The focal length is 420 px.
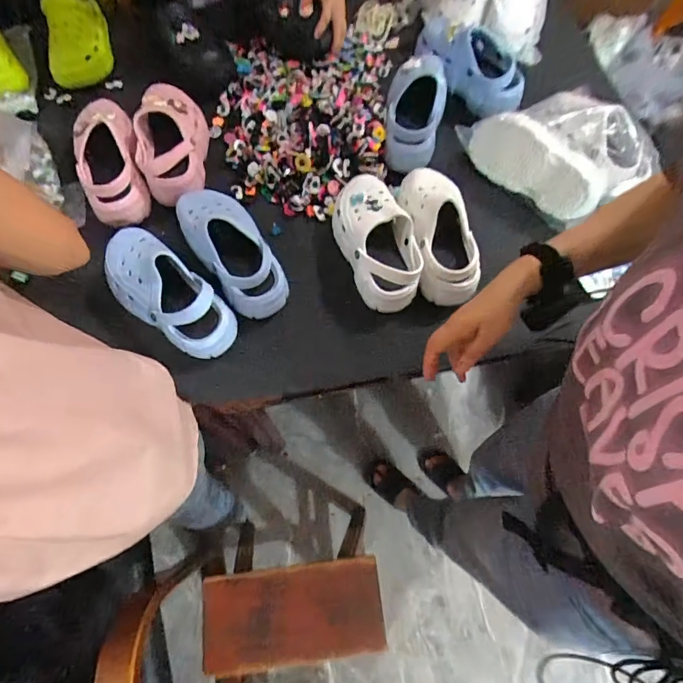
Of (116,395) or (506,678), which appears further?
(506,678)

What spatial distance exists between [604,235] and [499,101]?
1.821 feet

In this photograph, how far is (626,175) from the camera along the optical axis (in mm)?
719

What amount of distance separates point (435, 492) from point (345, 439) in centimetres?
32.6

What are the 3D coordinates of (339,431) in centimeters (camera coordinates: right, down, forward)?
(-0.7, 29.1, 135.9)

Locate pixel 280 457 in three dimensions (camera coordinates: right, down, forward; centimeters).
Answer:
(-19.7, 37.6, 135.2)

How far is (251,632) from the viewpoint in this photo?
2.513 feet

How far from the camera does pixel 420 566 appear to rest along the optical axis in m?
1.266

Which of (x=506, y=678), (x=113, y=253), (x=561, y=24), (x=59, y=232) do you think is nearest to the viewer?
(x=59, y=232)

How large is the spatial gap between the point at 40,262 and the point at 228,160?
472 mm

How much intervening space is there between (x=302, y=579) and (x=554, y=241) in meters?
0.727

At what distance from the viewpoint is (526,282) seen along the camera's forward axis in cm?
46.5

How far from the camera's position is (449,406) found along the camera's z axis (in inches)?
55.28

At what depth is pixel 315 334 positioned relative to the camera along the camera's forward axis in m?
0.713

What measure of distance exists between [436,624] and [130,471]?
110.9 centimetres

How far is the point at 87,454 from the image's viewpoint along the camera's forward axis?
0.424 metres

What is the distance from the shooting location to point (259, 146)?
2.638ft

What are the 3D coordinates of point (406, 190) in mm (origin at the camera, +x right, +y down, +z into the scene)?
(115, -271, 747)

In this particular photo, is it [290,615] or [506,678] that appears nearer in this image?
[290,615]

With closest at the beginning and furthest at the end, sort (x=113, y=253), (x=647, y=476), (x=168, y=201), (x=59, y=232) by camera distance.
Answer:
1. (x=647, y=476)
2. (x=59, y=232)
3. (x=113, y=253)
4. (x=168, y=201)

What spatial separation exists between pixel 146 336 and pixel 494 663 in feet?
4.187

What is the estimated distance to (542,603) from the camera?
527 millimetres

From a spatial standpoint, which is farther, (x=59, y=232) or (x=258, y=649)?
(x=258, y=649)
